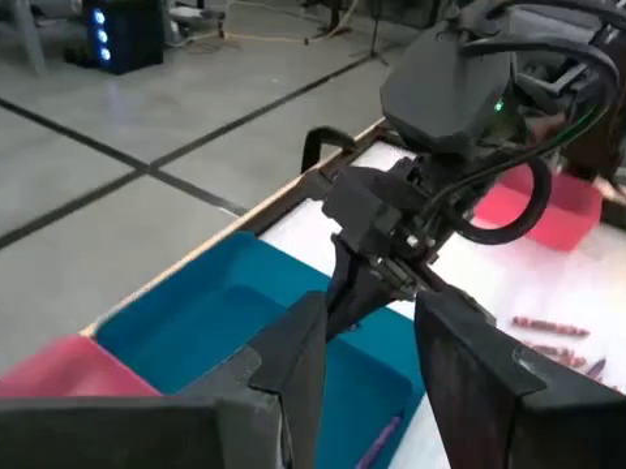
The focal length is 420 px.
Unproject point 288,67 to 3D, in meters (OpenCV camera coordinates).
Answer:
(-0.211, -1.494, 3.789)

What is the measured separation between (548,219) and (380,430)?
0.46 metres

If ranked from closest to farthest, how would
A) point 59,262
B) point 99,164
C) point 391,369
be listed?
point 391,369 → point 59,262 → point 99,164

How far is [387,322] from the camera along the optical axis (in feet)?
1.38

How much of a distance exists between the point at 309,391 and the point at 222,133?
2.66 m

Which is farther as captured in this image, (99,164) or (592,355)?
(99,164)

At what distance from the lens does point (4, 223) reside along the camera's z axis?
5.764ft

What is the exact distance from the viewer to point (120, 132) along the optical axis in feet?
8.14

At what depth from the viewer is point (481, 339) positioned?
7.5 centimetres

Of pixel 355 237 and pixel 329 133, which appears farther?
pixel 329 133

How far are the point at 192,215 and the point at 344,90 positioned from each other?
2104 mm

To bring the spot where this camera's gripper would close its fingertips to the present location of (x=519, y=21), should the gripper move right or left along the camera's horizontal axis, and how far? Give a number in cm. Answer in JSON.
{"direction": "right", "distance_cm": 11.6}

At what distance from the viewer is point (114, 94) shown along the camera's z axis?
2926 mm

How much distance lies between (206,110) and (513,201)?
257.1cm

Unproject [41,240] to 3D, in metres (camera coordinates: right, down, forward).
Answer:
(-1.074, 0.023, 1.703)

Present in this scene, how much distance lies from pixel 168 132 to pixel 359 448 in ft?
8.19

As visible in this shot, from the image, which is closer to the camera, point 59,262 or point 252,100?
point 59,262

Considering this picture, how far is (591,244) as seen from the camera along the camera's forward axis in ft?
2.31

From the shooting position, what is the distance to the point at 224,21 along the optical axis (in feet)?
14.15

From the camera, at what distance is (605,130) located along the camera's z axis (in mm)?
611

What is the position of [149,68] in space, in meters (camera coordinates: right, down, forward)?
(-1.293, -1.318, 3.402)

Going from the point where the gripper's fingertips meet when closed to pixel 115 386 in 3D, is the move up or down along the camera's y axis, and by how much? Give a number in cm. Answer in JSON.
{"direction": "down", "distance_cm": 10.1}

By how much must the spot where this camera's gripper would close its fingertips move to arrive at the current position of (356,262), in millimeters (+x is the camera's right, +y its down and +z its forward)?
(18, 0, 207)

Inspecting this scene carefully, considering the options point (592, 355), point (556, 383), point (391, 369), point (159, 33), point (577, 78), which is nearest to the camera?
point (556, 383)

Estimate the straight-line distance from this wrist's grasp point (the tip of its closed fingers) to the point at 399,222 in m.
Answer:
0.18

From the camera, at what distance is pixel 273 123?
278.7 centimetres

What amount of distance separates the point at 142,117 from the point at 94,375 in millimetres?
2622
